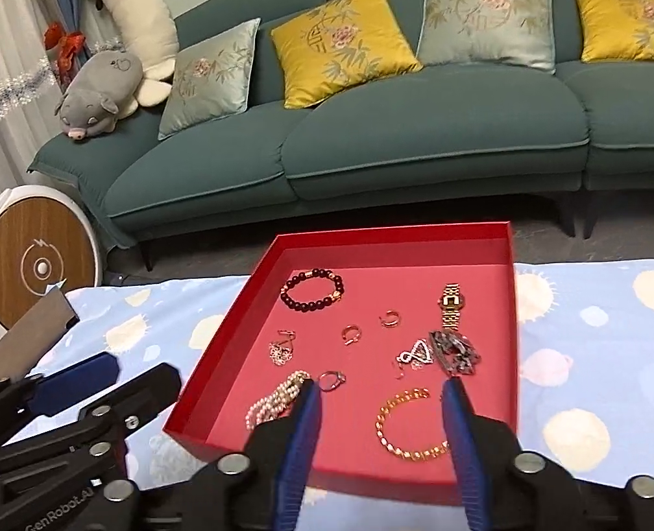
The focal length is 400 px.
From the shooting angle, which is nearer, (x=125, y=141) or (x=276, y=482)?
(x=276, y=482)

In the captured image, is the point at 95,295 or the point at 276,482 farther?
the point at 95,295

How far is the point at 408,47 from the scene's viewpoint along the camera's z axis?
1.090 metres

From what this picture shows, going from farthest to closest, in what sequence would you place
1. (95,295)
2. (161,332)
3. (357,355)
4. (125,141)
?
(125,141), (95,295), (161,332), (357,355)

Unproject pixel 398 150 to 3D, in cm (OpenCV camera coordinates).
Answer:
(14.9, -25.0, 82.8)

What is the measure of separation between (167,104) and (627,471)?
1637 millimetres

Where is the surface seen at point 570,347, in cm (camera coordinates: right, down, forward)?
(18.7, 6.3, 26.3)

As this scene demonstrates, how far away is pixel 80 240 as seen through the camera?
3.858 ft

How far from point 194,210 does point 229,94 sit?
1.469ft

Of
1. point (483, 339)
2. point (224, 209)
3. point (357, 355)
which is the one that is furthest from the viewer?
point (224, 209)

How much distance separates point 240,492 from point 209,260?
134.1 cm

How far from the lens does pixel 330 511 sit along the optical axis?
0.229 m

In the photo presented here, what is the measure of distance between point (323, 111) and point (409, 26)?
0.470 metres

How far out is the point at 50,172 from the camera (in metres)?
1.176

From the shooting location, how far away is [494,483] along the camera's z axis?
0.066 meters

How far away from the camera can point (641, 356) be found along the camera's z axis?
22.9 cm

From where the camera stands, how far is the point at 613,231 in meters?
0.861

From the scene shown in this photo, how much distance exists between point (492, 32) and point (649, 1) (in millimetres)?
555

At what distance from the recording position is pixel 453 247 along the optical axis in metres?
0.369

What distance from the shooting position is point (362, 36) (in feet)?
3.539

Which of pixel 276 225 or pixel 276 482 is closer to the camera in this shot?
pixel 276 482

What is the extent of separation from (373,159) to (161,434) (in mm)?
703

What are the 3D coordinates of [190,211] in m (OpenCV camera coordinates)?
(-0.392, -0.156, 1.091)
